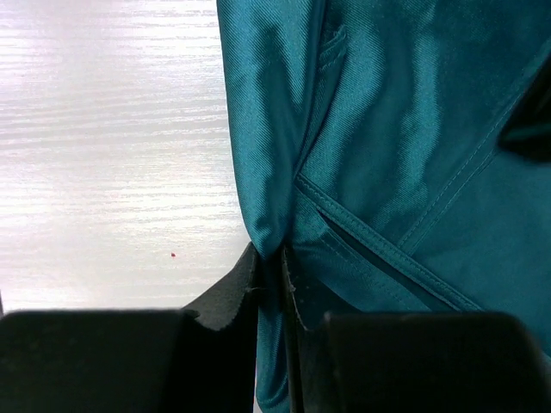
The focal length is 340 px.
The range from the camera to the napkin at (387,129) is 14 cm.
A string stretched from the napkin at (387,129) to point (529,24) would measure 7 cm.
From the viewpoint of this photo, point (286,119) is 13 cm away.
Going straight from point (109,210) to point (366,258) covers 12 cm.
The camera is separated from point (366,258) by 15 cm.
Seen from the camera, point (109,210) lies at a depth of 16 cm.
